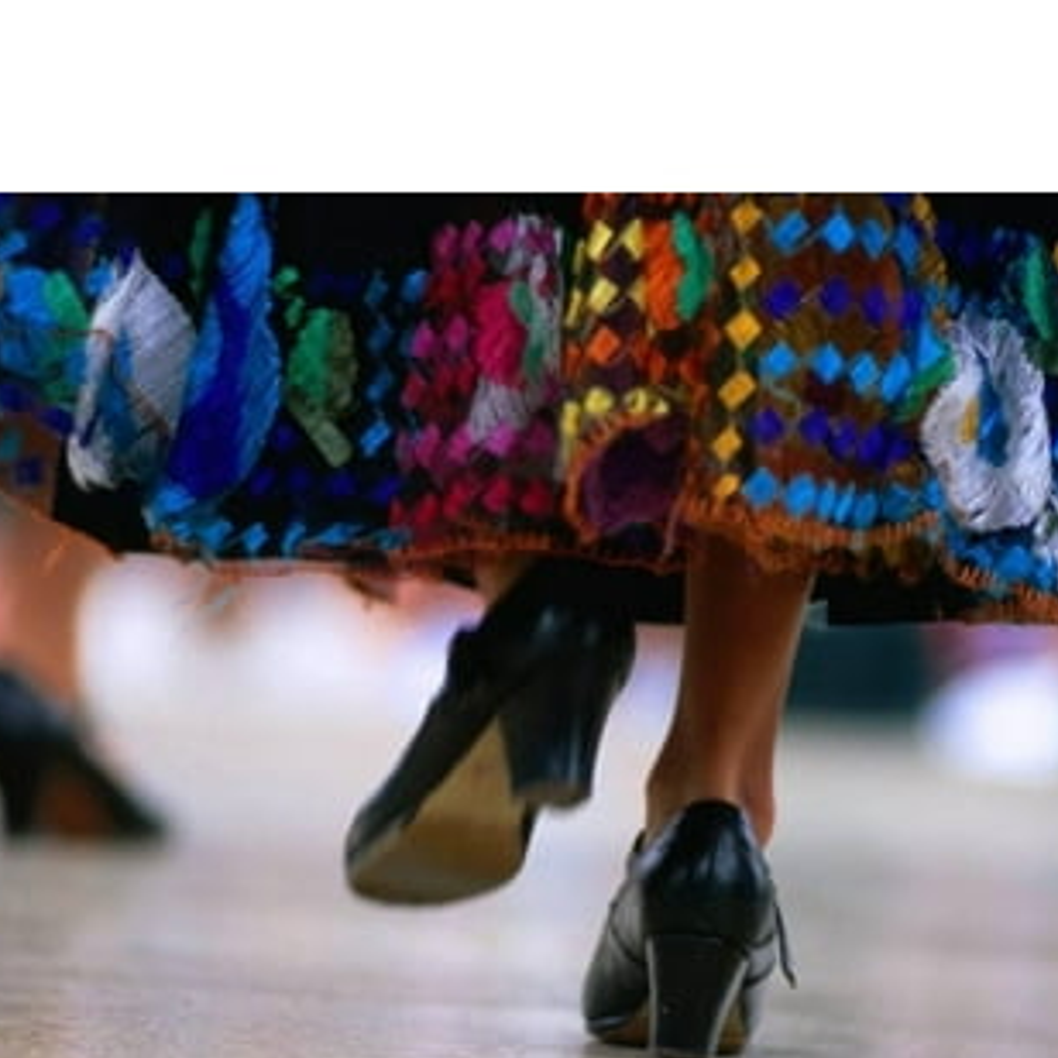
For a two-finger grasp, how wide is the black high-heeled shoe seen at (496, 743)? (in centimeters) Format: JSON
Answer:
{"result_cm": 8}
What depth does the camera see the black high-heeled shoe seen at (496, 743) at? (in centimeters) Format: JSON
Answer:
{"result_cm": 195}
